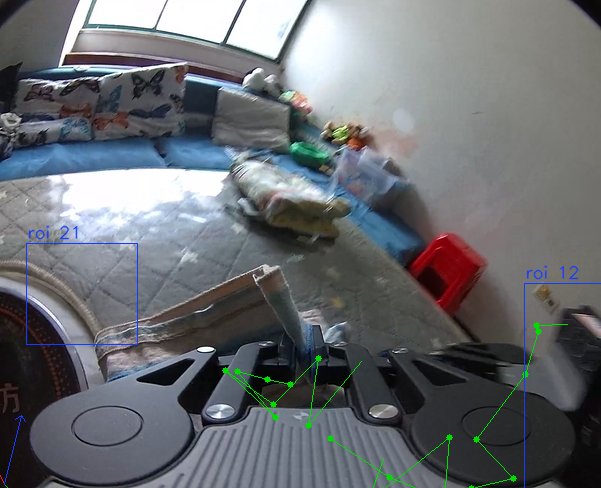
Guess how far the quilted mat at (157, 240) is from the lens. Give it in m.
0.30 metres
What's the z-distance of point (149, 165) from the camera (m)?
1.10 metres
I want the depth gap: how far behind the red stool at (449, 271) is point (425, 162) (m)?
0.32 metres
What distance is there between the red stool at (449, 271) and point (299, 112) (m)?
1.68 metres
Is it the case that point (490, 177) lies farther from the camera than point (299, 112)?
nope
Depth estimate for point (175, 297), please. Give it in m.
0.25 metres
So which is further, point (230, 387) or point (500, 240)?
point (500, 240)
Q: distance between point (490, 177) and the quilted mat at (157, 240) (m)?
1.70 metres
